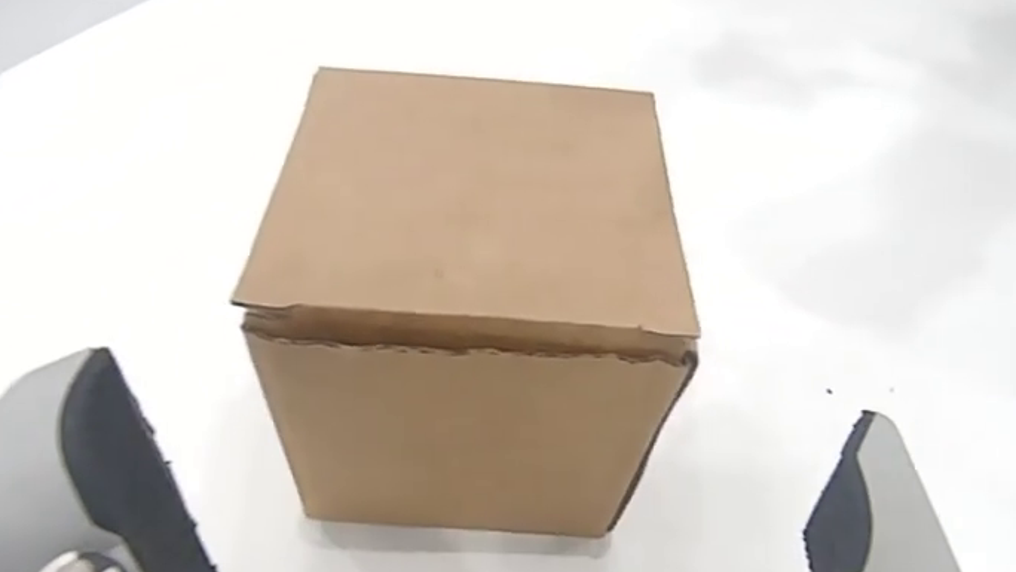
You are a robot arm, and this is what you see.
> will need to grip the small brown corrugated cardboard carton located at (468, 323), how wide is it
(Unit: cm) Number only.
8.0
